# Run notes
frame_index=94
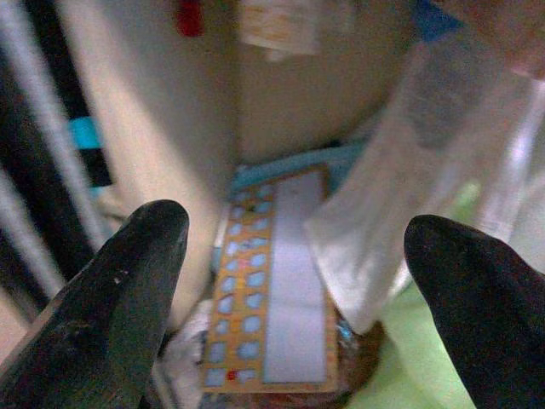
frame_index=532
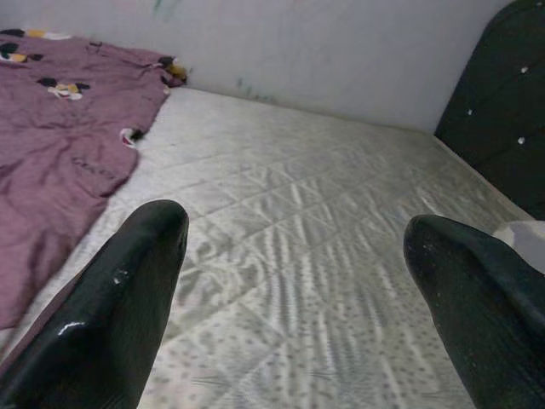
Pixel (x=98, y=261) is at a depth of 6.8 cm.
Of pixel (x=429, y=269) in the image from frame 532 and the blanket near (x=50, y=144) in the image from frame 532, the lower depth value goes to pixel (x=429, y=269) in the image from frame 532.
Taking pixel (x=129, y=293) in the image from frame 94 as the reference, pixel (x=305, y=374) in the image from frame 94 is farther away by 38.5 cm.
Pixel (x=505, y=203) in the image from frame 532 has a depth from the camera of 104.3 cm.
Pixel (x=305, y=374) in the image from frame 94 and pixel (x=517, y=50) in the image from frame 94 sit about 41.5 cm from each other.
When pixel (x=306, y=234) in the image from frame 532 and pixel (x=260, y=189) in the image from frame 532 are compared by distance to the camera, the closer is pixel (x=306, y=234) in the image from frame 532.
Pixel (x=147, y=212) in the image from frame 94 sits 8.7 cm from the camera.
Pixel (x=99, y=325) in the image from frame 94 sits 5.7 cm from the camera.
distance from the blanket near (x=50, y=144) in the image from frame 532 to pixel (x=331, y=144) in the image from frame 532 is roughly 76.8 cm
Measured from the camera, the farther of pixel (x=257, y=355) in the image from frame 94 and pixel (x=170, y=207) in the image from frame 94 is pixel (x=257, y=355) in the image from frame 94.
